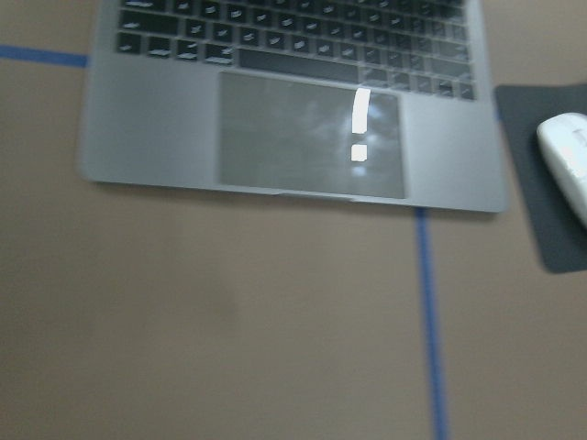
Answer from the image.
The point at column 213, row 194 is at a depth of 0.28 metres.
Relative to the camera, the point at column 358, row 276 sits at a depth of 0.29 metres.
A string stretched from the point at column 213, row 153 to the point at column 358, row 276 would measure 0.13 metres.
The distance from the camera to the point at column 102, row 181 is 0.27 metres.
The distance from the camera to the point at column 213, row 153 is 0.28 metres.
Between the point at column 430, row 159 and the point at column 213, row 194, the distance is 0.16 metres.
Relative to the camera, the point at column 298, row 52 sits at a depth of 0.31 metres.
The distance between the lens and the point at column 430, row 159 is 0.32 metres.
